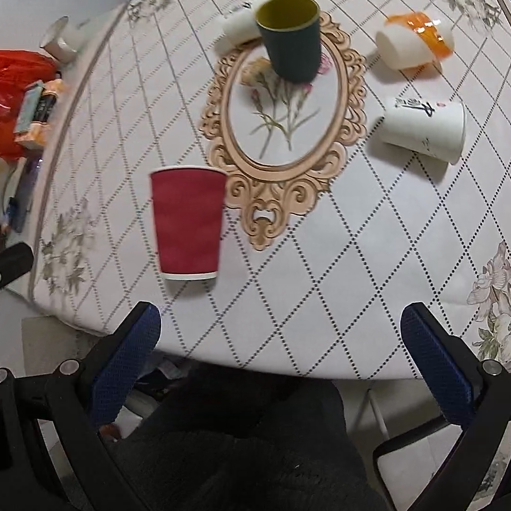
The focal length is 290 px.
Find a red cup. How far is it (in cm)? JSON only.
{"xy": [188, 195], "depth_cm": 27.4}
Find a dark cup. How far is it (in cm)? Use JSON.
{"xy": [288, 21], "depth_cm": 29.0}
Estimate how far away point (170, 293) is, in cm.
33.4
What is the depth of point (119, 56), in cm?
44.2
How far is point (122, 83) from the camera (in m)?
0.421
